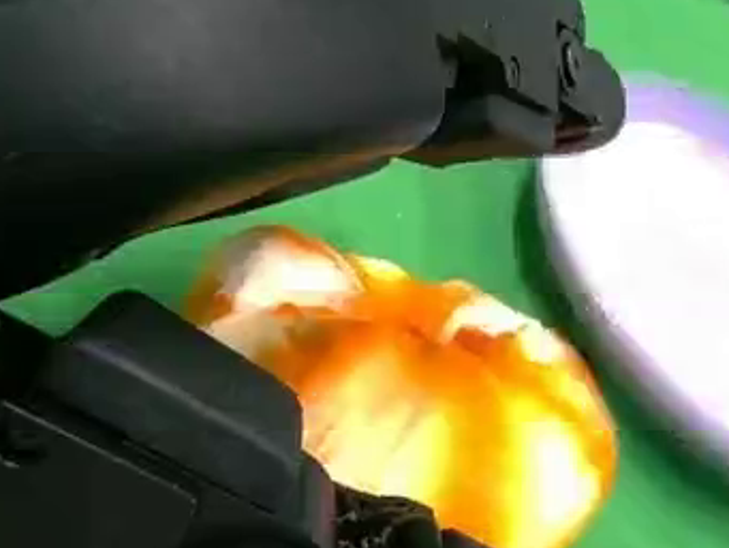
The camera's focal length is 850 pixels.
(1) please estimate depth for the surface at (336, 208)
a) 42.2 centimeters
b) 25.7 centimeters
c) 15.6 centimeters
Solution: b
(2) Does the surface at (582, 326) fall at a range of less than 13 centimeters from the camera?
a) No
b) Yes
Solution: a
(3) Along the viewing direction, how far away is the surface at (88, 18)?
a) 6.4 centimeters
b) 12.9 centimeters
Solution: a
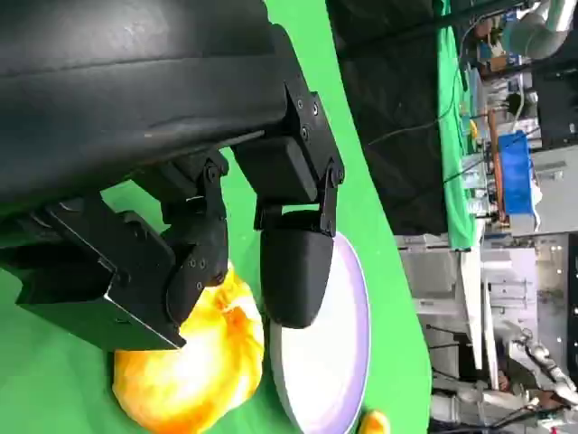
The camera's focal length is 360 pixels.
(4) please estimate depth for the surface at (344, 259)
a) 26.2 centimeters
b) 40.2 centimeters
Solution: b
(5) Does the surface at (12, 316) fall at a range of less than 30 centimeters from the camera?
a) Yes
b) No
Solution: a
(6) Along the viewing direction, how far away is the surface at (227, 177)?
a) 18.9 centimeters
b) 26.6 centimeters
c) 13.4 centimeters
Solution: b
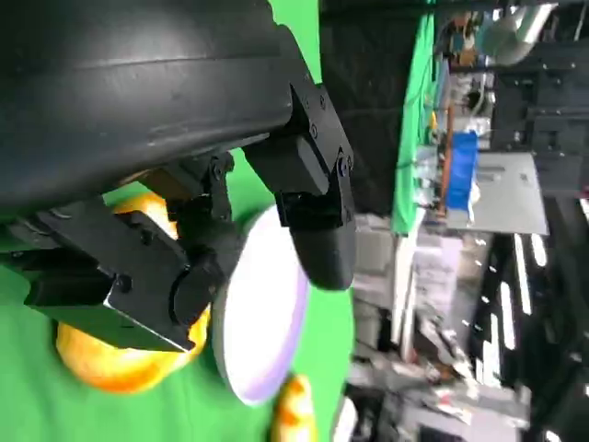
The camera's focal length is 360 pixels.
(7) please estimate depth for the surface at (457, 291)
a) 580.5 centimeters
b) 1128.3 centimeters
c) 298.6 centimeters
d) 2193.1 centimeters
Solution: a
(8) Does the surface at (548, 139) fall at a range of less than 160 centimeters from the camera?
a) No
b) Yes
Solution: a
(9) Along the viewing direction, how far away is the surface at (453, 380)?
a) 244.6 centimeters
b) 406.4 centimeters
c) 675.1 centimeters
Solution: a
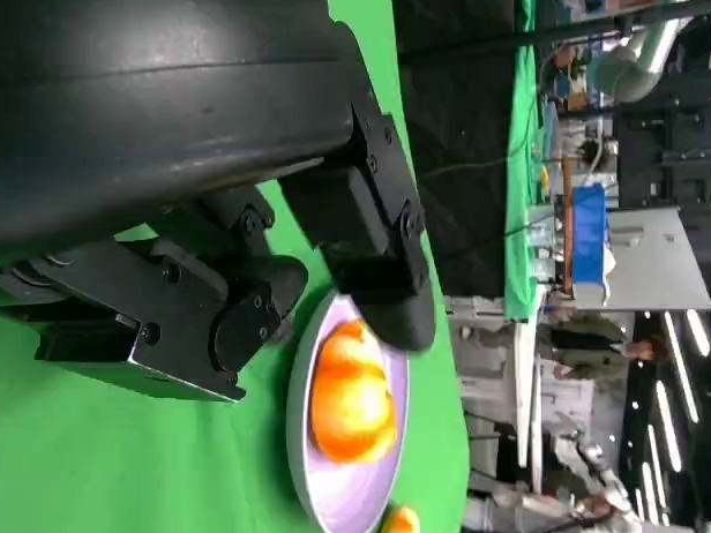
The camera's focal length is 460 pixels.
(10) please estimate depth for the surface at (286, 241)
a) 56.0 centimeters
b) 28.9 centimeters
Solution: b
(11) Does the surface at (347, 450) fall at a range of less than 20 centimeters from the camera?
a) Yes
b) No
Solution: b
(12) Along the viewing direction, how far away is the surface at (698, 238)?
a) 202.8 centimeters
b) 328.9 centimeters
Solution: a
